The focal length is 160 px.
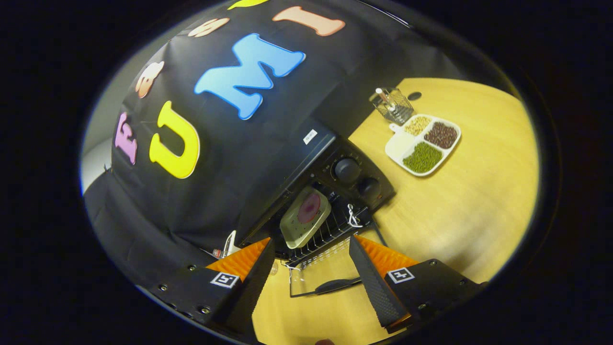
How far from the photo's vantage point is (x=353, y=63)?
0.356m

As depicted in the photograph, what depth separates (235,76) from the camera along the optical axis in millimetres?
353

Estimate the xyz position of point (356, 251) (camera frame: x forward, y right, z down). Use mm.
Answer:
(113, 42, 74)

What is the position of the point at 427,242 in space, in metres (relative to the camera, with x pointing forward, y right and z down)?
(0.157, 0.180, 0.115)

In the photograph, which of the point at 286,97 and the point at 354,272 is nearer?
the point at 354,272

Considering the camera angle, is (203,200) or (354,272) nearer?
(354,272)

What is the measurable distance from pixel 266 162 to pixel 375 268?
1.671 ft

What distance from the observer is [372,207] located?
0.900ft

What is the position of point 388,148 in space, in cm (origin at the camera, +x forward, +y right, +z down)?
(32.6, 19.2, -7.4)

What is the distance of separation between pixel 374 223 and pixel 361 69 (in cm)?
51.5

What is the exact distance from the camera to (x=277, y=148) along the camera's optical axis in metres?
0.504

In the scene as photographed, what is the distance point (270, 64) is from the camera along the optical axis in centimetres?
34.6

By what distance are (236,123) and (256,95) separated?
0.409 ft

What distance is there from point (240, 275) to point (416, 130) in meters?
0.394

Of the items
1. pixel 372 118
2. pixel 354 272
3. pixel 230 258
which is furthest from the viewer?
pixel 372 118

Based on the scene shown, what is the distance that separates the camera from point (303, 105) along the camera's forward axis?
43.2cm

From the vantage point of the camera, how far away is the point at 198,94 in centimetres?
35.9

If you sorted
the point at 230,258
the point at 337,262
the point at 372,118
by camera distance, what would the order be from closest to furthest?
the point at 230,258, the point at 337,262, the point at 372,118

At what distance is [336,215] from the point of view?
291mm

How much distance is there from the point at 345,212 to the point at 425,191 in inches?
6.20

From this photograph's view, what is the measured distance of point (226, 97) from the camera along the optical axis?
38.8 centimetres

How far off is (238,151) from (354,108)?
43.2 cm

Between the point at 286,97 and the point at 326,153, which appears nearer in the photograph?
the point at 326,153
